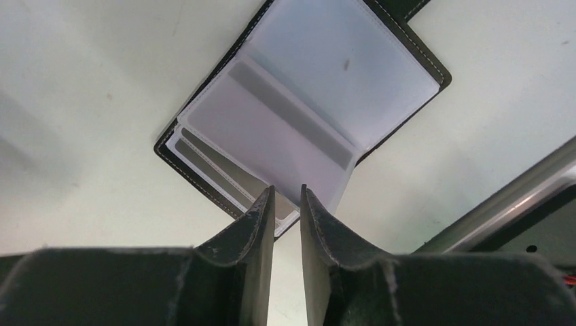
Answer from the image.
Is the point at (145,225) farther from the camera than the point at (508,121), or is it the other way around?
point at (145,225)
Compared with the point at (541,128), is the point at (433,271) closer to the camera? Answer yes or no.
Yes.
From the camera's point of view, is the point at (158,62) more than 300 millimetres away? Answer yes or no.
No.
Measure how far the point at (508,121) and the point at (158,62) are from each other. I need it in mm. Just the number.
214
